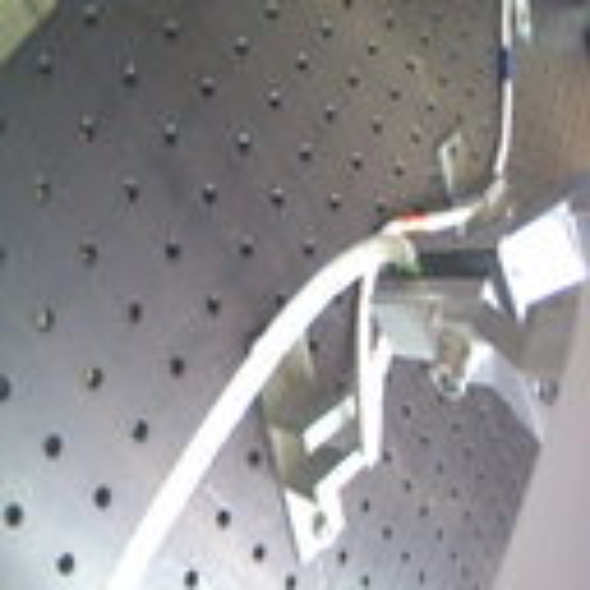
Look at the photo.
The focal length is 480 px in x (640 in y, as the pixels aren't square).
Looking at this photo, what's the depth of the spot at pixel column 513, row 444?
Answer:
358 mm.
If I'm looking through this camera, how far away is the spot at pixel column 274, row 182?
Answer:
221 mm.
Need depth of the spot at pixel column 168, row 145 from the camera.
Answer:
199 mm.
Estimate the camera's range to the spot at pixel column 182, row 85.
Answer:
193 mm.
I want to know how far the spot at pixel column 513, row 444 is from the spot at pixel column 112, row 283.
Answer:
322 mm.
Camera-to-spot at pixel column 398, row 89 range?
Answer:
278 mm.
